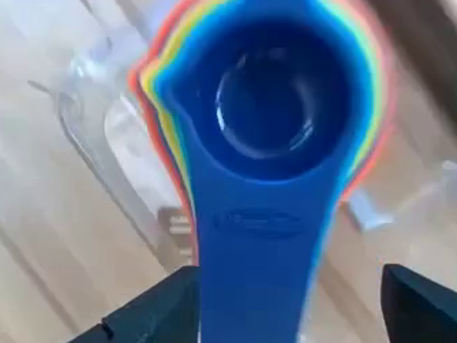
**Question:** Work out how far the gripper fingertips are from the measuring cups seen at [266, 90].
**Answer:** Around 2.4 inches

